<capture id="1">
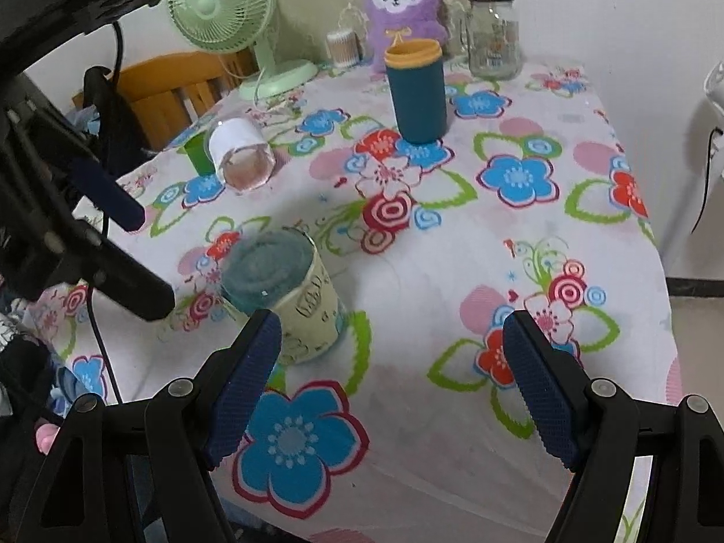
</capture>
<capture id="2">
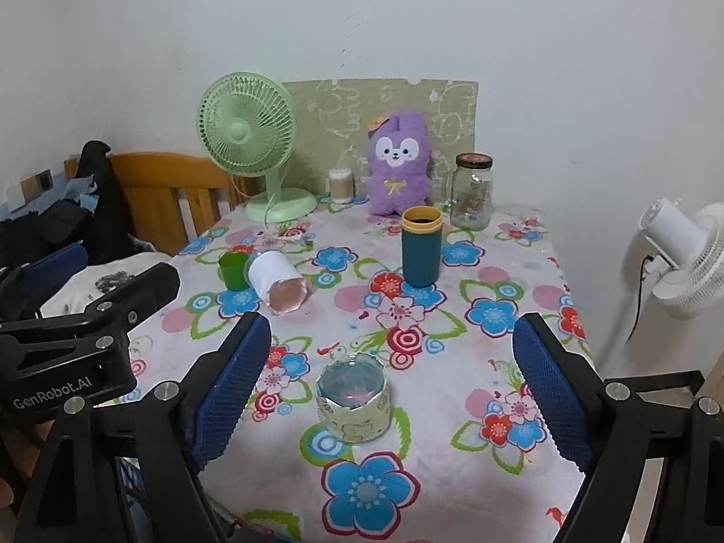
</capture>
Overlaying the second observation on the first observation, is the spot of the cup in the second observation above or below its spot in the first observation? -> below
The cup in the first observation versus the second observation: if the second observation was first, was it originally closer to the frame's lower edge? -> yes
